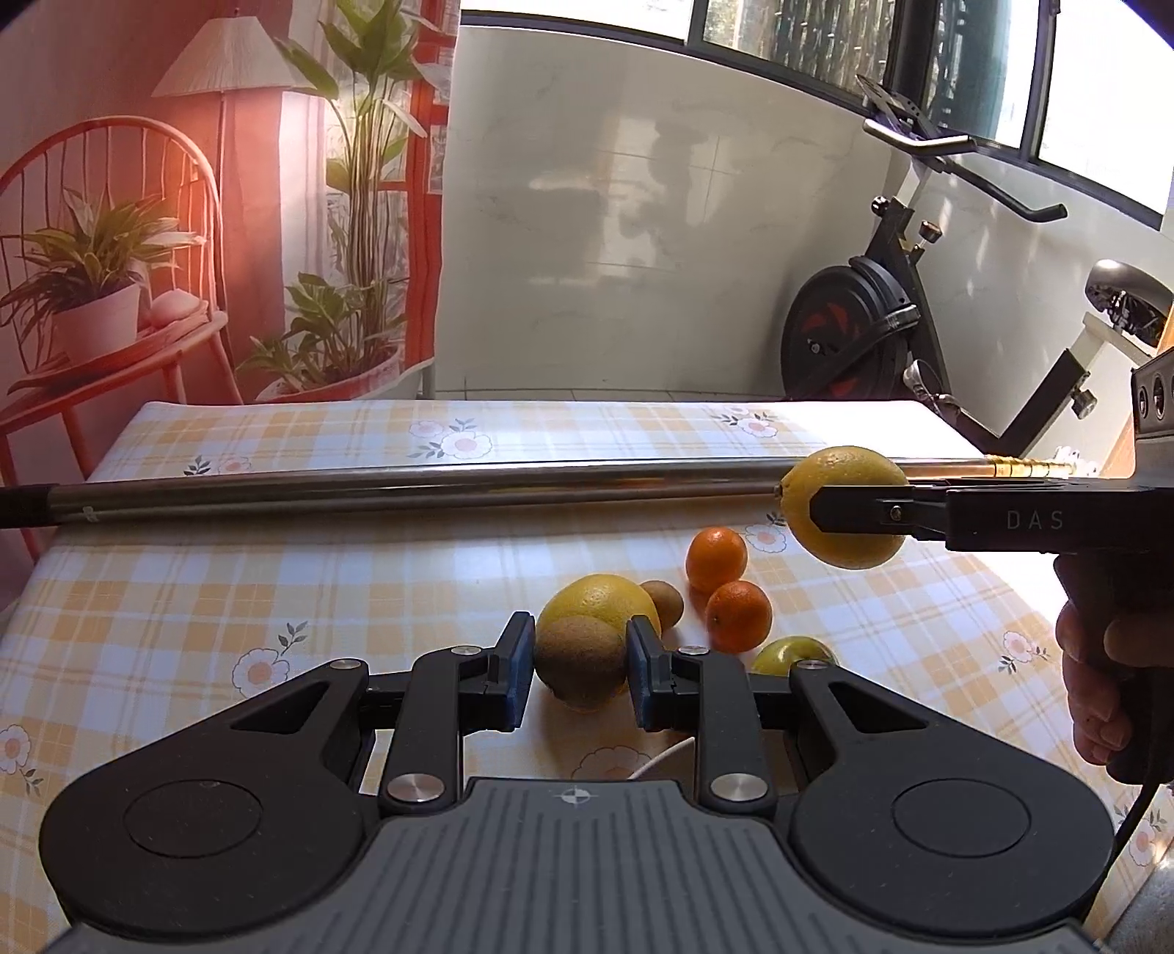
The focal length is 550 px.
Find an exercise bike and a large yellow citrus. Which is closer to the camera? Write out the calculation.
Exercise bike: pixel (858, 329), depth ≈ 116.7 cm
Large yellow citrus: pixel (609, 597), depth ≈ 23.5 cm
Comparison: 23.5 < 116.7
Closer to the camera: large yellow citrus
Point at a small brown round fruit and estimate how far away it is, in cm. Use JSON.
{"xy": [580, 654], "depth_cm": 14.1}
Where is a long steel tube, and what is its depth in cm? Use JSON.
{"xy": [560, 481], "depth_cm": 35.2}
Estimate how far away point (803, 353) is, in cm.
137.5
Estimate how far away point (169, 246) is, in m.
0.555
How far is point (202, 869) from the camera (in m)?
0.037
